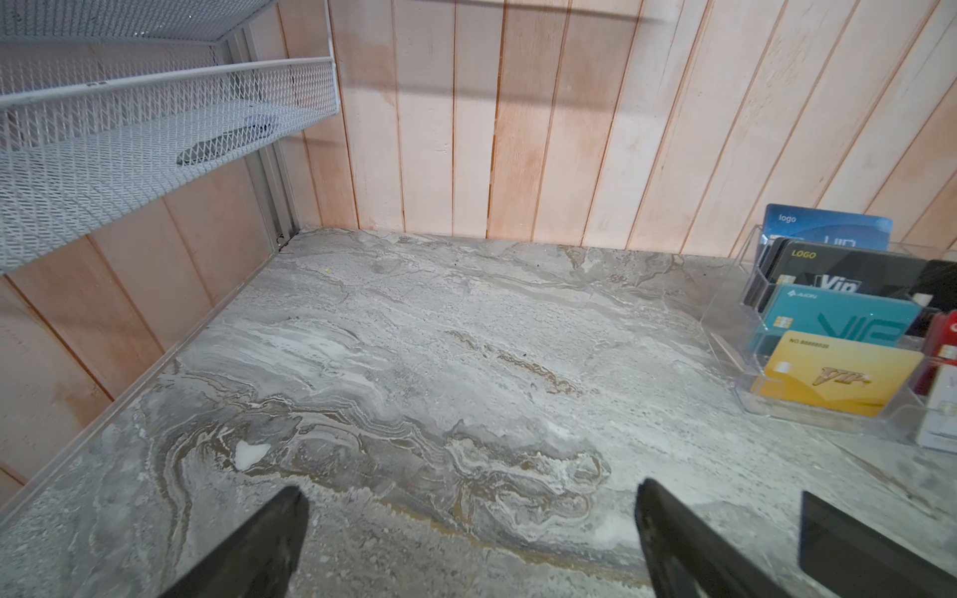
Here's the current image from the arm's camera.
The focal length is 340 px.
Q: From the tips of the fingers, how far forward along the approach axis is the card seen at [839, 374]? Measure in millimetres. No need to be exact. Return JSON.
A: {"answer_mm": 134}
Q: Find the left/right offset of the card seen at [839, 374] relative to the tips of the gripper. Measure in millimetres. No need to be exact. Return JSON. Count right as positive.
A: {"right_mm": 274}
